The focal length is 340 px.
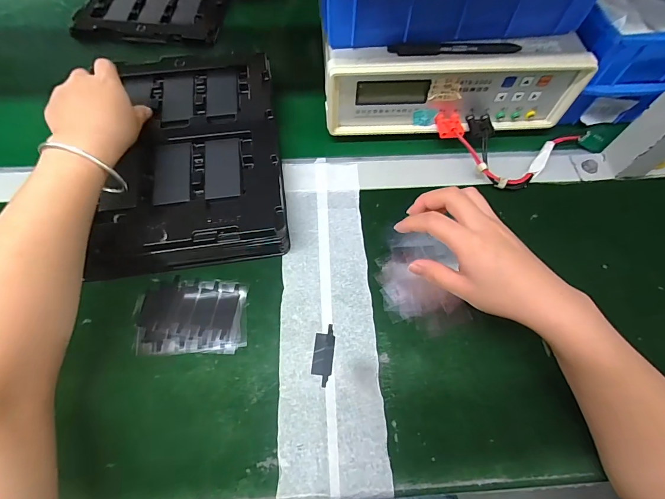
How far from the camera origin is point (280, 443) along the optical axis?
0.287m

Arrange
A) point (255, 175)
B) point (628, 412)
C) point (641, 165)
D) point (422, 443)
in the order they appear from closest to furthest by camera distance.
point (628, 412), point (422, 443), point (255, 175), point (641, 165)

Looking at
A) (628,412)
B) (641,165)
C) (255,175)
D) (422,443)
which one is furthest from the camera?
(641,165)

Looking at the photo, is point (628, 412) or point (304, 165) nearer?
point (628, 412)

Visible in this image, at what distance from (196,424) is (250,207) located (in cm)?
19.8

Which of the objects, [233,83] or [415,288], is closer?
[415,288]

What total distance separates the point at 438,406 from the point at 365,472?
0.269ft

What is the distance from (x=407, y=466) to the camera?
0.920 ft

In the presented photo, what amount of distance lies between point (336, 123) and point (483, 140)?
6.86 inches

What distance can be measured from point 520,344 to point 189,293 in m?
0.323

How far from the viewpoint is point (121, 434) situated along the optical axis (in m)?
0.284

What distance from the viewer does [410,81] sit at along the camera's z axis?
37.1 cm

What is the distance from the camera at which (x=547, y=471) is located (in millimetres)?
280

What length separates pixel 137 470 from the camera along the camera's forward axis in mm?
274

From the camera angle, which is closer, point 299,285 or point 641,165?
point 299,285

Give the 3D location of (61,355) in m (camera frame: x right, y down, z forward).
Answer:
(-0.195, 0.076, 0.245)

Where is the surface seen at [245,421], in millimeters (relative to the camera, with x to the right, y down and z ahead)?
(-75, 148, 294)

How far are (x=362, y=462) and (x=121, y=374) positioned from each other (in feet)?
0.736

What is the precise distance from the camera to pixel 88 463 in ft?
0.899

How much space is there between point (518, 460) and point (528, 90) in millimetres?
377

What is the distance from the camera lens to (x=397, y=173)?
413 mm

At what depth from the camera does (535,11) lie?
13.64 inches

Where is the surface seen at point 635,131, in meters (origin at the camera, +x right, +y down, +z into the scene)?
(0.337, -0.131, 0.380)
